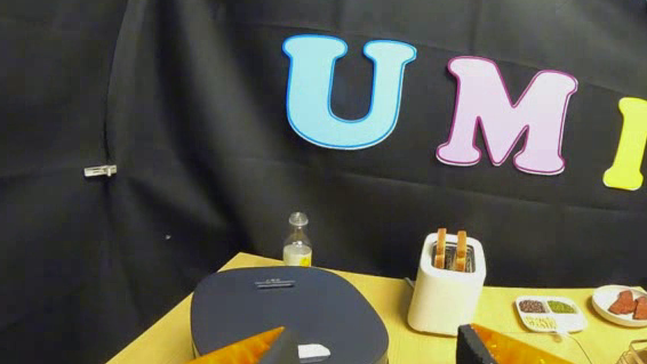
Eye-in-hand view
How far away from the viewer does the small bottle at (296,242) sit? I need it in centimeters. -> 76.2 cm.
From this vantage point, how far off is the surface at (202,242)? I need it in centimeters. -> 98.9 cm.
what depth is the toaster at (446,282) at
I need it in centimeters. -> 58.4 cm.
